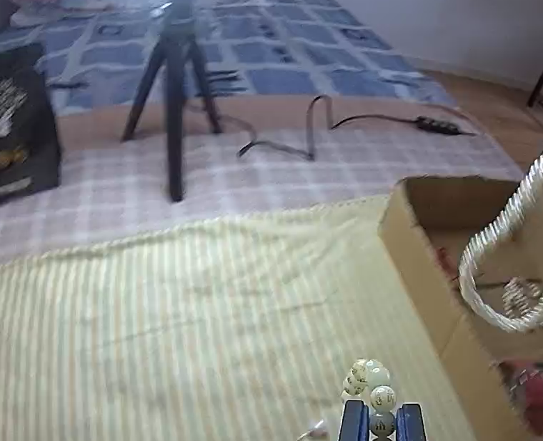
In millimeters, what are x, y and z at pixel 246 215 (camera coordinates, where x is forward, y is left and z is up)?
(407, 23, 5)

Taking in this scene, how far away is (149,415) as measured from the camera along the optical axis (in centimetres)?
26.2

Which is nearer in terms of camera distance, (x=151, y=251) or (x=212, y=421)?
(x=212, y=421)

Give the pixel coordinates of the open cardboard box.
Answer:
(521,339)

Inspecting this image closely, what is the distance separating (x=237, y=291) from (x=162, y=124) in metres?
0.280

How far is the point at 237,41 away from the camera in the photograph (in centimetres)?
86.1

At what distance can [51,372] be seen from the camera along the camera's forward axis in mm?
276

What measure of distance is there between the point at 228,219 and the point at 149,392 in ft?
0.569

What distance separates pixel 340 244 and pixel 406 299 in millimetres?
79

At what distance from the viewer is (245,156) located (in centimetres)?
49.6

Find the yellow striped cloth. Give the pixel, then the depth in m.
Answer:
[92, 368], 0.284 m

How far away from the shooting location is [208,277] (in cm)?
35.5

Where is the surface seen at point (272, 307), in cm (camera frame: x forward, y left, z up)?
(33.9, 0.0, -6.7)

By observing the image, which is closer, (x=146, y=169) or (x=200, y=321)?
(x=200, y=321)

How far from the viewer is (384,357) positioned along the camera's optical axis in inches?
12.16

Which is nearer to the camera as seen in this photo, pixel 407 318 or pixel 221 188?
pixel 407 318

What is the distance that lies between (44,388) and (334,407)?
0.682 feet

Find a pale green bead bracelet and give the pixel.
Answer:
(378, 425)

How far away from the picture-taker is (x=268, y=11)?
42.60 inches

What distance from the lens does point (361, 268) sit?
1.241ft
